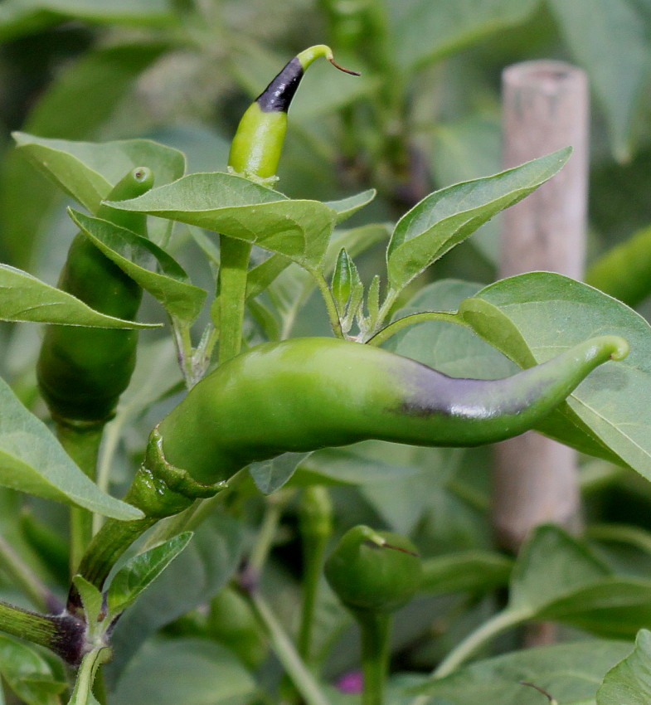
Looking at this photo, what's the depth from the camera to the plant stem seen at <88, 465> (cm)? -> The distance between the lens and the plant stem seen at <88, 465> is 22.8 centimeters.
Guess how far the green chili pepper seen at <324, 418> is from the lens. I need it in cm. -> The camera is separated from the green chili pepper seen at <324, 418> by 17.8 centimeters.
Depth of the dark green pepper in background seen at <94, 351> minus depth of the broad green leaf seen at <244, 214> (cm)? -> The dark green pepper in background seen at <94, 351> sits deeper in the scene than the broad green leaf seen at <244, 214>, by 2.9 centimeters.
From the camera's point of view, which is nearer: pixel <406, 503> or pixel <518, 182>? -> Of pixel <406, 503> and pixel <518, 182>, the lower depth value goes to pixel <518, 182>.
